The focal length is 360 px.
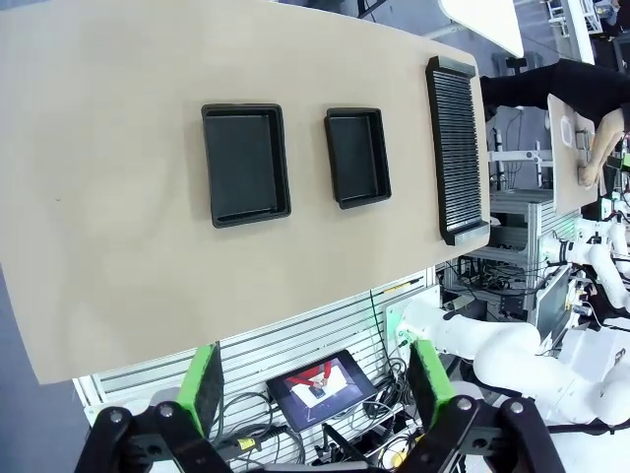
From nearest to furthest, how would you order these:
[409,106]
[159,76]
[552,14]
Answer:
[159,76] → [409,106] → [552,14]

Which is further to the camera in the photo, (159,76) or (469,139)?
(469,139)

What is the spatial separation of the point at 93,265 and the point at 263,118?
36.5 cm

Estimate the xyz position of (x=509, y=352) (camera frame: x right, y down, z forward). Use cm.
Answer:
(45.8, 26.1, 72.1)

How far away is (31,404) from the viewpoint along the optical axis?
102.4 cm

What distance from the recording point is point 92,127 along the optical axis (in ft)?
1.41

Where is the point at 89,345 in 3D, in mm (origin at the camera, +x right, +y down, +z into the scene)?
(-351, 162, 458)

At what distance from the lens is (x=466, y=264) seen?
2.17 m

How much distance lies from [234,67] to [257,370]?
0.65m

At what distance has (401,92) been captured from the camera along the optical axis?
757 mm

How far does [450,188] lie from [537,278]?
1213 mm

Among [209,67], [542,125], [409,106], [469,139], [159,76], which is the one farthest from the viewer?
[542,125]

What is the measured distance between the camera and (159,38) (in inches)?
18.15

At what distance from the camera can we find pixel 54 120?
393 millimetres

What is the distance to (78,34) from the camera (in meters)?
0.39

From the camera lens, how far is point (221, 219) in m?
0.55

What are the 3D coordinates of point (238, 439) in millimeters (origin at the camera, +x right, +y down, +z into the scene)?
(-184, 478, 755)

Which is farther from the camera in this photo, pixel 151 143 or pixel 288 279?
pixel 288 279

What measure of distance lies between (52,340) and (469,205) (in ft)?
3.27

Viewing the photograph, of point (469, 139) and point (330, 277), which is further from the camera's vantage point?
point (469, 139)

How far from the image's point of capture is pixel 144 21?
43.9 cm

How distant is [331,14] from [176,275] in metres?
0.59

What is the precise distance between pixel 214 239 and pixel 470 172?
71.2 centimetres
